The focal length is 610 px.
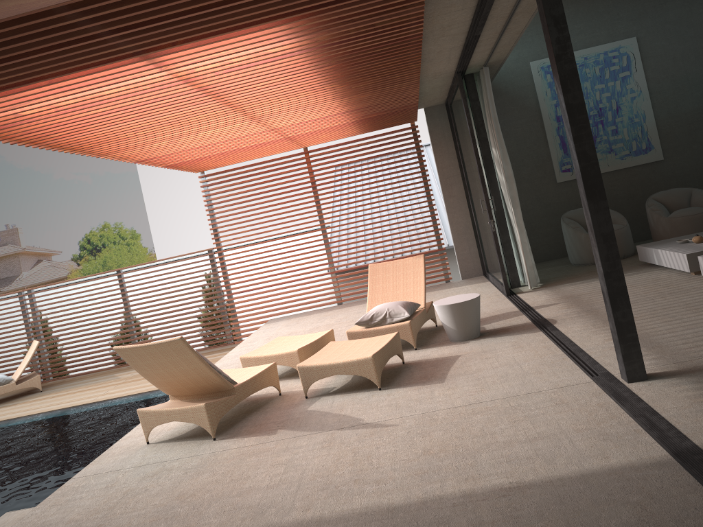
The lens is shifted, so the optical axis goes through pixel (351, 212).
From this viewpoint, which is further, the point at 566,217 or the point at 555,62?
the point at 566,217

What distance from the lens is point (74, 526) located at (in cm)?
352

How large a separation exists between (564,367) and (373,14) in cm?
291

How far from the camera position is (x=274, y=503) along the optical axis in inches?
128

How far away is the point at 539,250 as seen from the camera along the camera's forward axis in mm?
10087

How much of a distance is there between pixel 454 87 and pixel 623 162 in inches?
138

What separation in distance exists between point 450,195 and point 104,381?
6430mm

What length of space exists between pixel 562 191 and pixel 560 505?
803 cm

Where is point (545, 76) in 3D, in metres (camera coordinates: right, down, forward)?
(3.20, -2.25, 10.02)

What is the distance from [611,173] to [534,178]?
1.23 metres

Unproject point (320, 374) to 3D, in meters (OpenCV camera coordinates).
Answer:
(-0.25, 1.34, 5.03)

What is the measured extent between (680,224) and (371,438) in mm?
6468

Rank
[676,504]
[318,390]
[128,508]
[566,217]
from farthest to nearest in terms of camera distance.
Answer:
[566,217] → [318,390] → [128,508] → [676,504]

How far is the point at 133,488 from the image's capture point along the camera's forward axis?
392cm

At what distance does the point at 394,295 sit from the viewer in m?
6.84

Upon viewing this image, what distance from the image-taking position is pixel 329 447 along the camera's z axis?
12.7 ft

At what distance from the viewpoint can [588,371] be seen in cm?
421

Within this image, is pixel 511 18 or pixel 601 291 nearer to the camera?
pixel 511 18

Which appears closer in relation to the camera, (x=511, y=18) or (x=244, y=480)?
(x=244, y=480)

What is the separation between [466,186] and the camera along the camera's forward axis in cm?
1019

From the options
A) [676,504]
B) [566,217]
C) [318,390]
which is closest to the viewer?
[676,504]

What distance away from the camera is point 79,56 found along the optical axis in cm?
388

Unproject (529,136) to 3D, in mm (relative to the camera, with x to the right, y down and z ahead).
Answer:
(2961, -1270, 10084)
